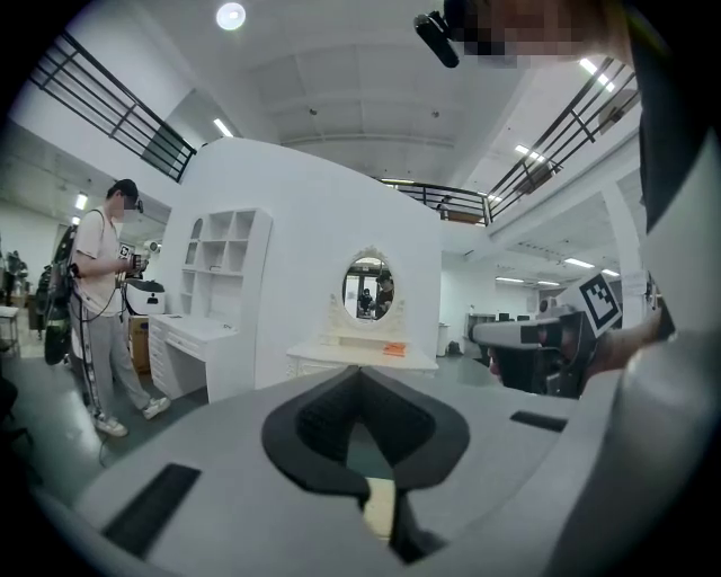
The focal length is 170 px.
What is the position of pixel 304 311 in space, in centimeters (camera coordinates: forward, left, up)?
(148.4, 50.1, -22.9)

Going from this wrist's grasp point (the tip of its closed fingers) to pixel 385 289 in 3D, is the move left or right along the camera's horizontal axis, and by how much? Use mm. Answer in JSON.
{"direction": "right", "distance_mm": 220}

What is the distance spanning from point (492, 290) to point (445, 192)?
309.6cm

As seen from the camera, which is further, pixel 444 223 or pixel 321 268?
pixel 444 223

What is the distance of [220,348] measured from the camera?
1066 mm

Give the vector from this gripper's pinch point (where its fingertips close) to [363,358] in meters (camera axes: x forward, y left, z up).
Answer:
(0.937, -0.011, -0.416)

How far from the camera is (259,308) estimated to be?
4.938 ft

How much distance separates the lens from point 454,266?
14.260 feet

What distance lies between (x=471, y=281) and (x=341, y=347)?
450.1 centimetres

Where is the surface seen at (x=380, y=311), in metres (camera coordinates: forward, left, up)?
(1.480, -0.175, -0.223)

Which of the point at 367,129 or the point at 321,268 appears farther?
the point at 367,129

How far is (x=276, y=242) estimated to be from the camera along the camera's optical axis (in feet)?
5.156

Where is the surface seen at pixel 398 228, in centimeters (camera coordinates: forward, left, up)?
(152.8, -35.5, 54.6)

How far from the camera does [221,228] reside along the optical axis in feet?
4.951

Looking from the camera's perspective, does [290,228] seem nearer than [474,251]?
Yes

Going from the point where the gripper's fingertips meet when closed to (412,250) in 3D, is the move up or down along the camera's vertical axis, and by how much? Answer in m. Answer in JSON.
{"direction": "up", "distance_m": 0.379}

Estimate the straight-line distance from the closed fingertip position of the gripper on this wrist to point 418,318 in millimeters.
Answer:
1424

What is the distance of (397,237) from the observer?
1.518 metres

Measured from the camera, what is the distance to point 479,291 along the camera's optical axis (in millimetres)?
4249

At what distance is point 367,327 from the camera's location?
1.427 m

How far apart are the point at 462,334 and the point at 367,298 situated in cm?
392.1

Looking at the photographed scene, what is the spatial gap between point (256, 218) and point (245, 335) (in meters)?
1.082

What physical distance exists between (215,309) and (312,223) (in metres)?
1.426

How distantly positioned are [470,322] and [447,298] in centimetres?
92.6

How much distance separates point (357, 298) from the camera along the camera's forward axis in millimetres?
1507
